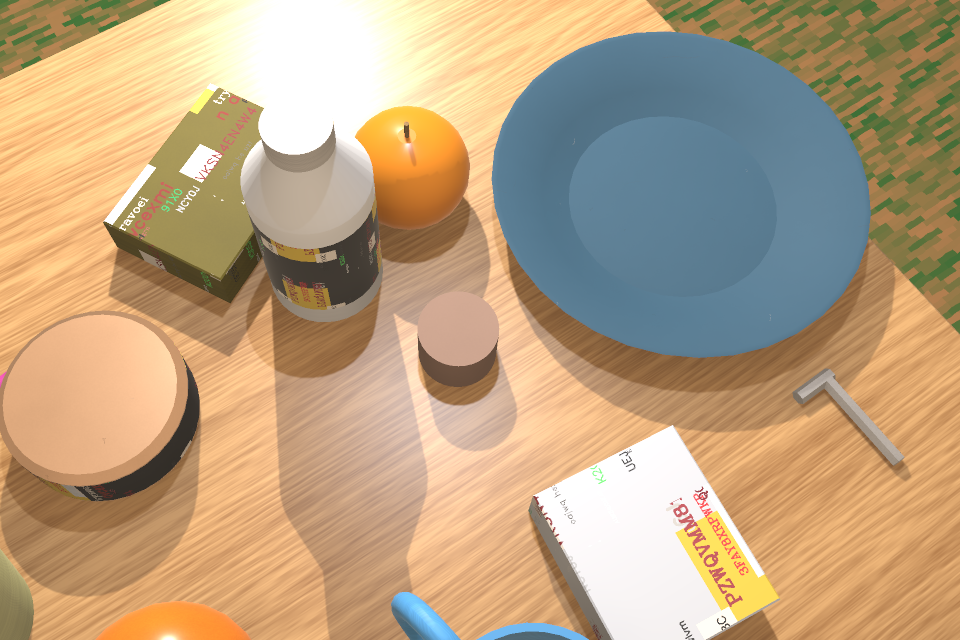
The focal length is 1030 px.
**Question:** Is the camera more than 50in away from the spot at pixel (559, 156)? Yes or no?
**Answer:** No.

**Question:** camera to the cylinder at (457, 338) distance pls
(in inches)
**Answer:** 19.4in.

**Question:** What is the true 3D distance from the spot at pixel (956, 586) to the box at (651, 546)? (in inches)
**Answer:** 5.9in.

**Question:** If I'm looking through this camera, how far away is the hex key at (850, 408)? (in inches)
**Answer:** 20.0in.

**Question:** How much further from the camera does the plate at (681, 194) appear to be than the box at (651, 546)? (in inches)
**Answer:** 4.1in.

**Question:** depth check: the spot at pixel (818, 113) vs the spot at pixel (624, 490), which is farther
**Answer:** The spot at pixel (818, 113).

